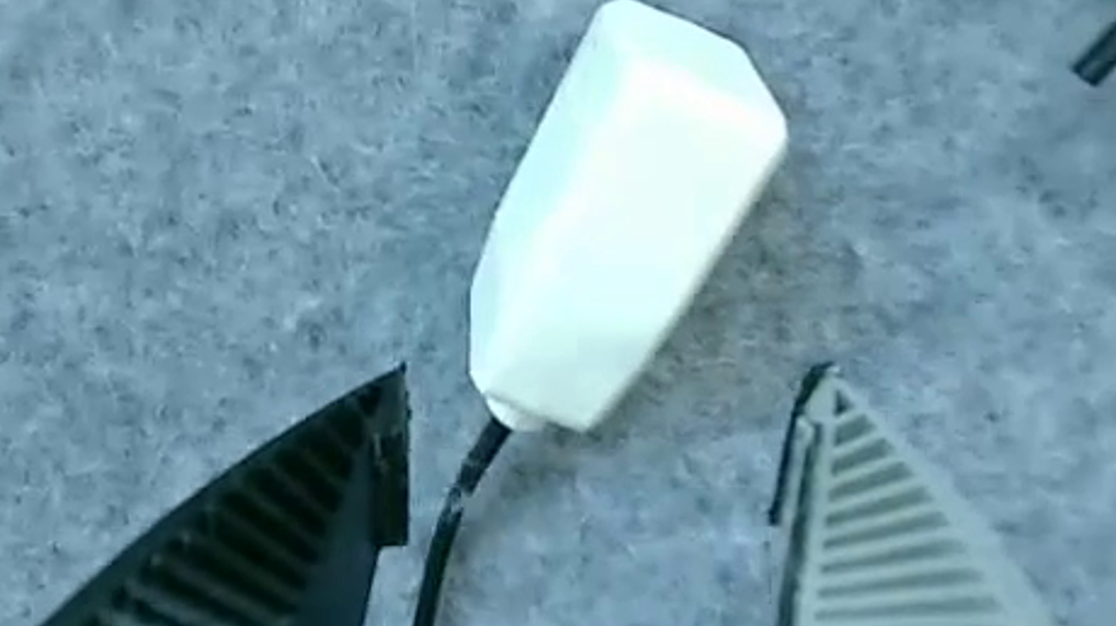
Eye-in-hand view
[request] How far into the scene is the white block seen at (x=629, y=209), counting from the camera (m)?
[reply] Depth: 0.128 m.
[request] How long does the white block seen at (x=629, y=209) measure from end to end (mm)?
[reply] Around 59 mm long.
